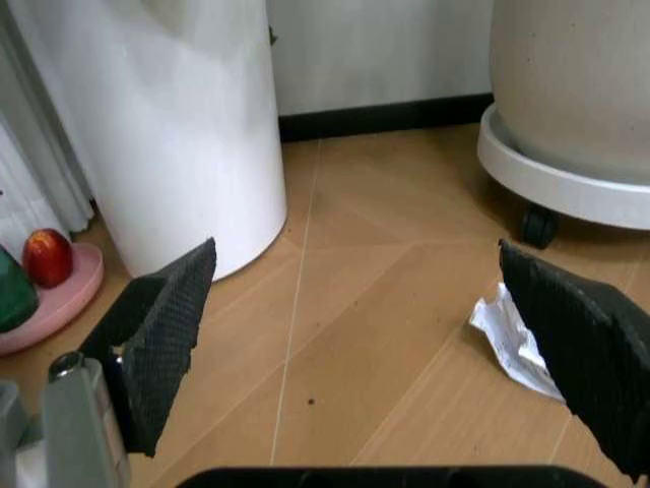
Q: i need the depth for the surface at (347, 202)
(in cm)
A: 71.9
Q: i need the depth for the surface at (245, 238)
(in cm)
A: 58.0
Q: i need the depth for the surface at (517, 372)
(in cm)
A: 38.7
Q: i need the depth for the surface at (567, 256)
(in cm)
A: 52.8
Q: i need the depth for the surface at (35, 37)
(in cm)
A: 43.7
